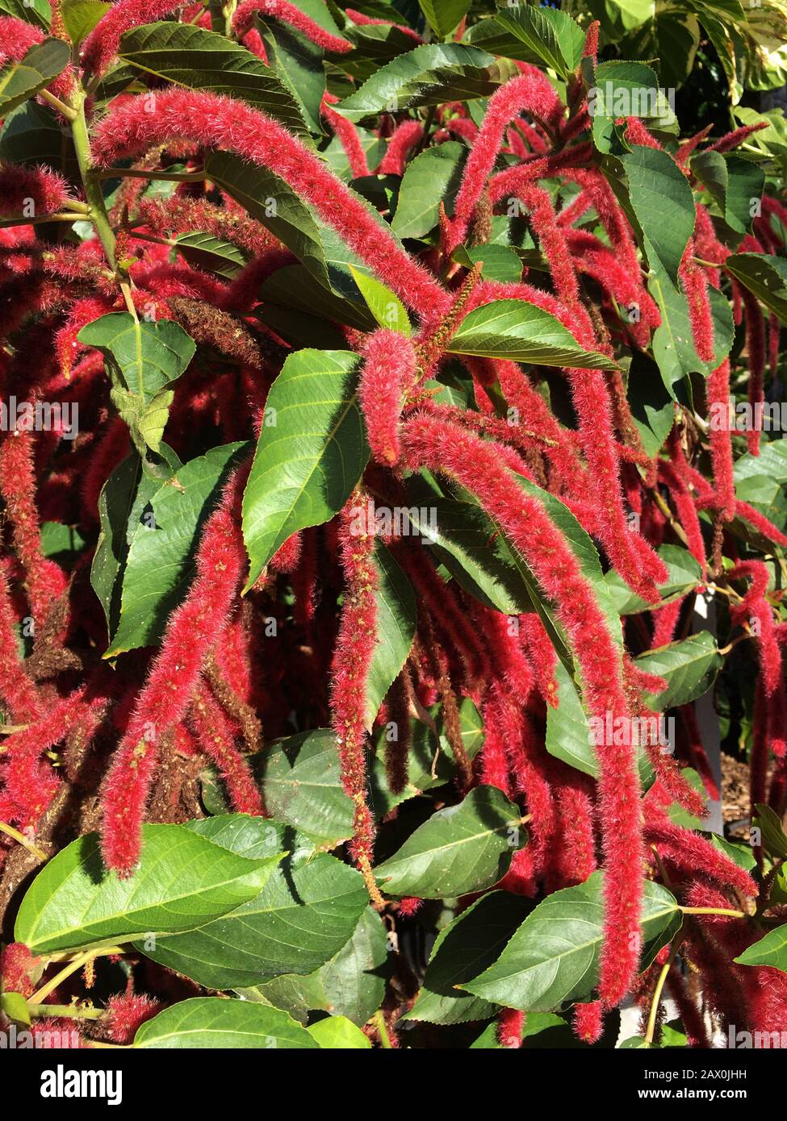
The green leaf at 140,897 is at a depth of 623 millimeters.
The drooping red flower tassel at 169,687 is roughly 18 millimeters across.
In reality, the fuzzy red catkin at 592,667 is 18 millimeters wide.
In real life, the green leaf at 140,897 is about 126 millimeters long.
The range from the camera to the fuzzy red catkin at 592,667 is 553 millimeters.
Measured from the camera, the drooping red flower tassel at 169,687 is 558 millimeters away.
